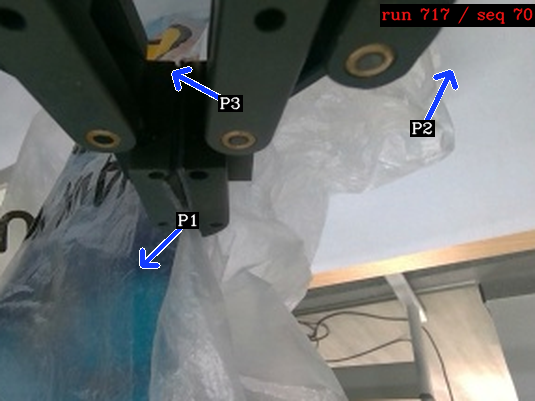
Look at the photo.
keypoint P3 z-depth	9.0 centimetres
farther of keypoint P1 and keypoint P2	keypoint P2
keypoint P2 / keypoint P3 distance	26.2 centimetres
